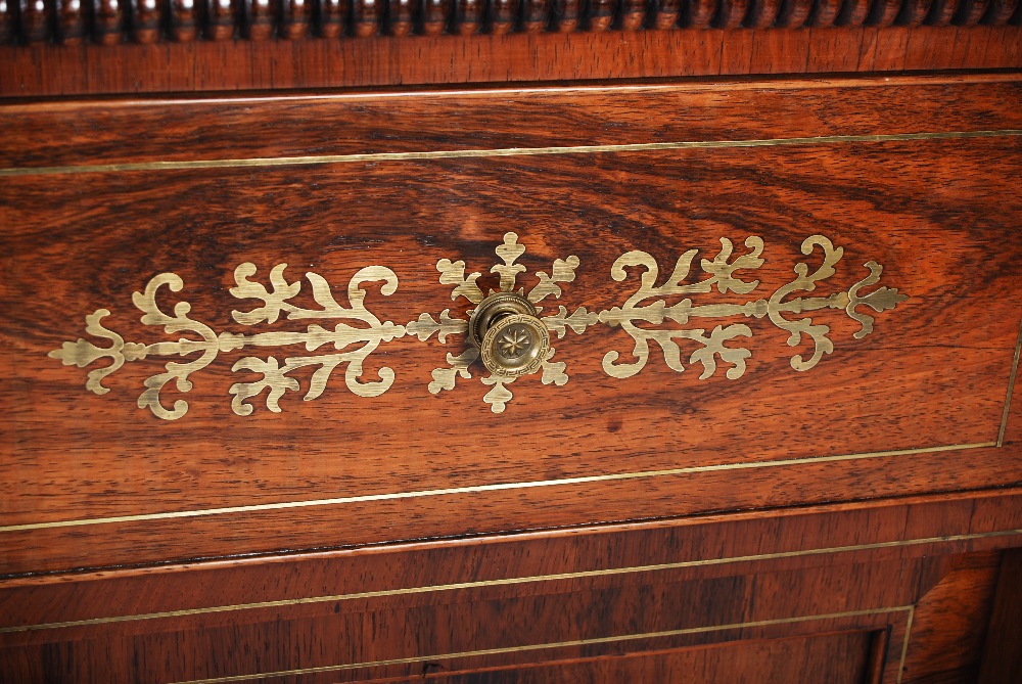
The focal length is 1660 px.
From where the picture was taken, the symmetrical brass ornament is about 22.5 in away.
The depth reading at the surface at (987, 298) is 24.4 in.
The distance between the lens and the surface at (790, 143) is 22.9 in.
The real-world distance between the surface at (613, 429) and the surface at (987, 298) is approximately 5.9 in.
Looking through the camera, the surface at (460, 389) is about 23.3 in away.
